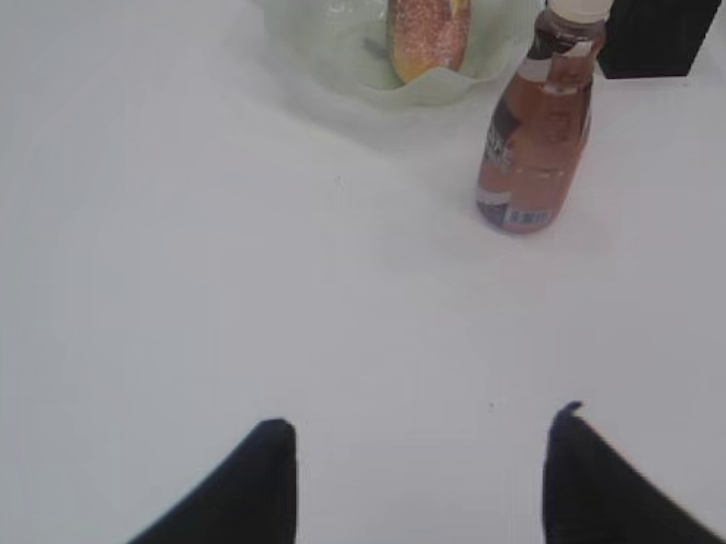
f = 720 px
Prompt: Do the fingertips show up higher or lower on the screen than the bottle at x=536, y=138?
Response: Lower

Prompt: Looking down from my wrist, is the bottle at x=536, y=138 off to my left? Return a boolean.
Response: False

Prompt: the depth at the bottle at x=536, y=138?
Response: 402 millimetres

